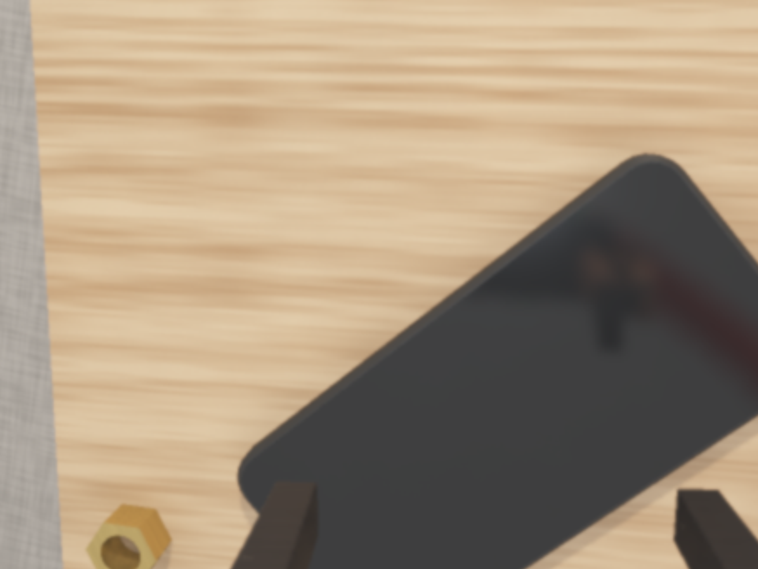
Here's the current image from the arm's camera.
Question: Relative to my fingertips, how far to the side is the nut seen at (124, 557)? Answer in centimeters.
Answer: Left by 10.8 cm

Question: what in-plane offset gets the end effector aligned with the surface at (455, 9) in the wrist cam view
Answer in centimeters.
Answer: Left by 0.7 cm / up by 10.0 cm

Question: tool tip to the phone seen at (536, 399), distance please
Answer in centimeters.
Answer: 5.6 cm

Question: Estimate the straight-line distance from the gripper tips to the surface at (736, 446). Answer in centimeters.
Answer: 9.2 cm

